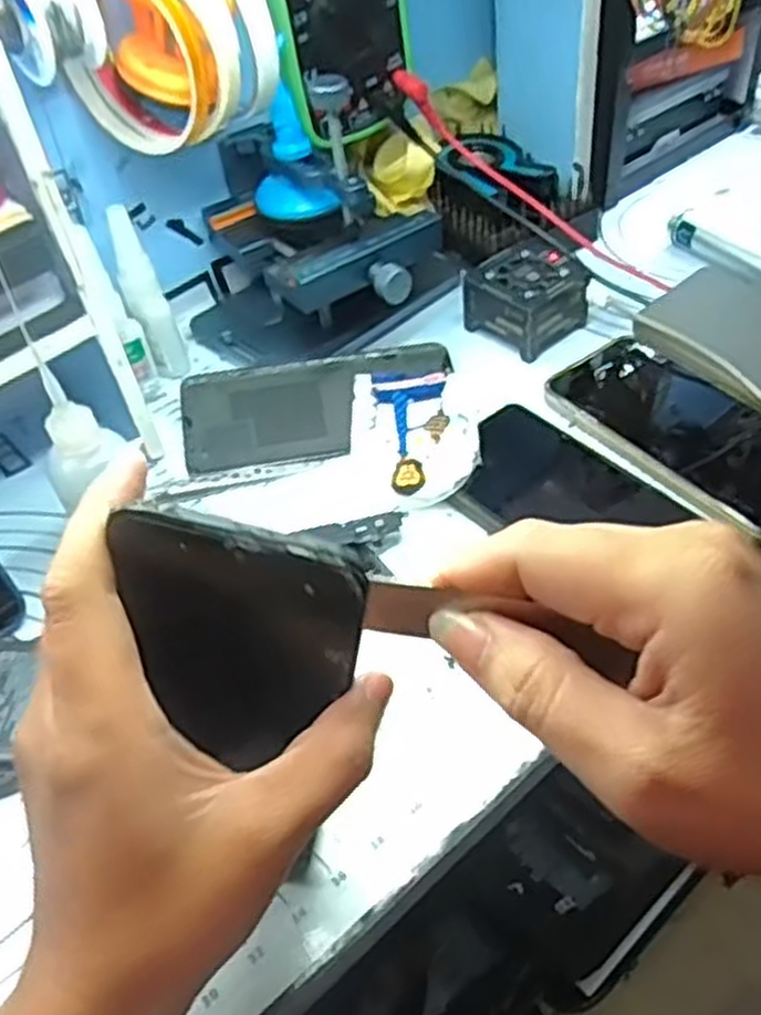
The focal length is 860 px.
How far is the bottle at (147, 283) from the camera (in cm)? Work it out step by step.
Edges: (106, 209), (179, 380)
Physical span across the view ≈ 10.4 cm
Apparent span = sqrt((179 - 106)^2 + (380 - 209)^2) = 186 px
Distance from the camera = focal length * physical span / apparent span = 860 * 10.4 / 186 = 48.1 cm
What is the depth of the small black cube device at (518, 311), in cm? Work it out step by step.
Edges: (462, 304), (588, 304)
Physical span across the view ≈ 7.7 cm
Apparent span = 588 - 462 = 126 px
Distance from the camera = focal length * physical span / apparent span = 860 * 7.7 / 126 = 52.6 cm
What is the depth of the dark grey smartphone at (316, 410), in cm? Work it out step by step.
Edges: (181, 406), (451, 370)
Physical span across the view ≈ 15.6 cm
Apparent span = sqrt((451 - 181)^2 + (406 - 370)^2) = 272 px
Distance from the camera = focal length * physical span / apparent span = 860 * 15.6 / 272 = 49.3 cm
